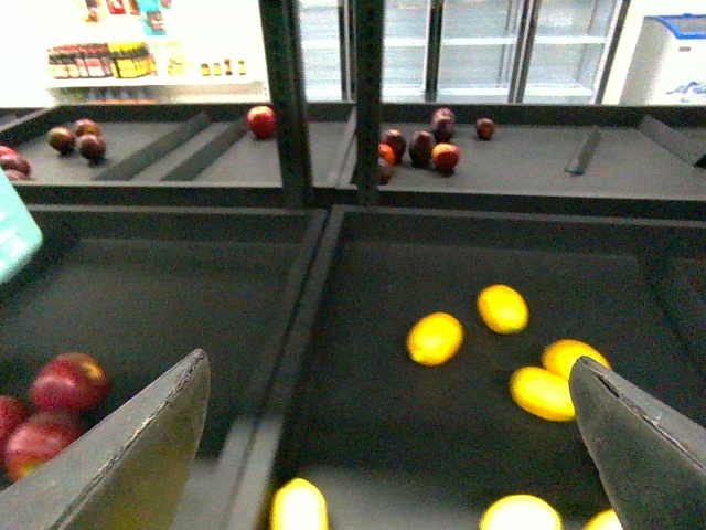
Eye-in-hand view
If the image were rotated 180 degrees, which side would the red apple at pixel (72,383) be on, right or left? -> right
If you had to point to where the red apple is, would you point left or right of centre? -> left
